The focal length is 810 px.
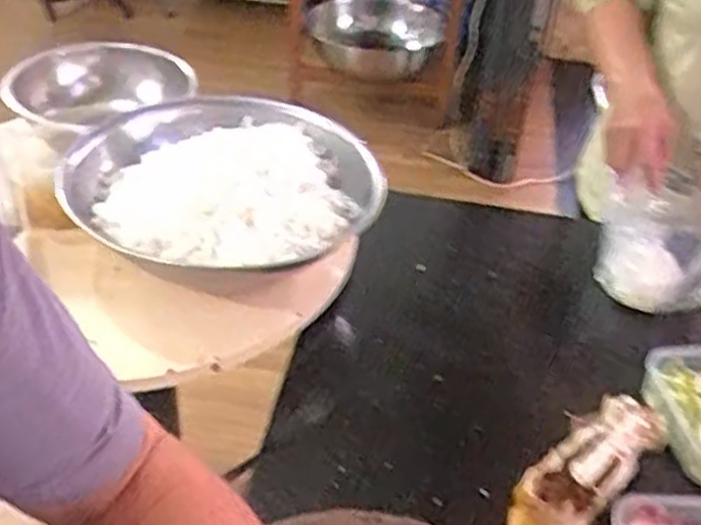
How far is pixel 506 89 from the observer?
7.205 ft

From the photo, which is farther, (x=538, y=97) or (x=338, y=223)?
(x=538, y=97)

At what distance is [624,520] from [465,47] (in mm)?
1802

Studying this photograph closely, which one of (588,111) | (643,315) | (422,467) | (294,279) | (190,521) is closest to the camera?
(190,521)

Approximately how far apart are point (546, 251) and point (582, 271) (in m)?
0.055

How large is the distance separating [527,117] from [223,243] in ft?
4.940

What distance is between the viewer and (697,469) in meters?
0.790

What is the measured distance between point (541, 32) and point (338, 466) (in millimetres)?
1238

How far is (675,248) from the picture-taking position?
0.974 meters

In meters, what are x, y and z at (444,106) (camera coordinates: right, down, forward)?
(0.276, -0.460, 2.373)

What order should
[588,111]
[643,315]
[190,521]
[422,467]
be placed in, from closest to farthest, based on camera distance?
[190,521], [643,315], [422,467], [588,111]

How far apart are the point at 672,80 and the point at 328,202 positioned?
469mm

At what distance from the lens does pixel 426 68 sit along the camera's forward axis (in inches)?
94.79

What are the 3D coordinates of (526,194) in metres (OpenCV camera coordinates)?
(0.484, -0.186, 2.204)

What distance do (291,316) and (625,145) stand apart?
1.465ft

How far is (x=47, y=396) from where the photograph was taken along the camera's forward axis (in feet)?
1.089

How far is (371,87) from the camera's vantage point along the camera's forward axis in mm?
2537

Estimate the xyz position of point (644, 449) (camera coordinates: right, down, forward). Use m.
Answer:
(0.290, 0.185, 0.793)

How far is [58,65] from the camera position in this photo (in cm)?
107.5

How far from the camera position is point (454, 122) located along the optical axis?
93.50 inches

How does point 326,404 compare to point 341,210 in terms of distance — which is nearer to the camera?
point 341,210

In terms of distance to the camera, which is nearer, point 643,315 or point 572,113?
point 643,315

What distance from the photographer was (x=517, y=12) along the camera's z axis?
2.028 metres
